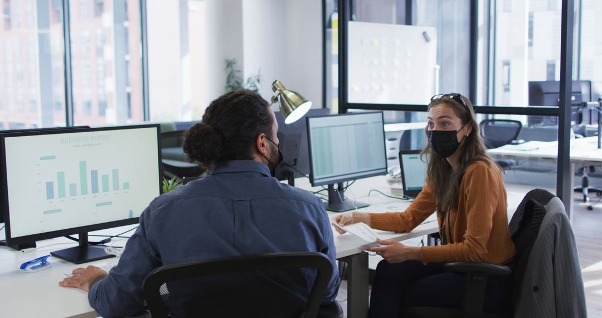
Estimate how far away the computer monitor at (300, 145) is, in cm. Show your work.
Edges: (307, 113), (307, 176)
True span ≈ 32.2 cm
Span in the image = 176 - 113 = 63 px
Focal length ≈ 570 px
Depth = focal length × true span / span in the image = 570 × 32.2 / 63 = 291.3 cm
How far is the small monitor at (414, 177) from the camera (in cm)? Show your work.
Edges: (409, 150), (415, 197)
True span ≈ 24.0 cm
Span in the image = √((415 - 409)² + (197 - 150)²) = 47 px
Depth = focal length × true span / span in the image = 570 × 24.0 / 47 = 291.1 cm
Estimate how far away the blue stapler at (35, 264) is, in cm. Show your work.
Edges: (19, 267), (50, 256)
True span ≈ 10.6 cm
Span in the image = √((50 - 19)² + (267 - 256)²) = 33 px
Depth = focal length × true span / span in the image = 570 × 10.6 / 33 = 183.1 cm
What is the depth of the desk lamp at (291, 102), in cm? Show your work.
Edges: (271, 84), (308, 111)
True span ≈ 19.5 cm
Span in the image = √((308 - 271)² + (111 - 84)²) = 46 px
Depth = focal length × true span / span in the image = 570 × 19.5 / 46 = 241.6 cm
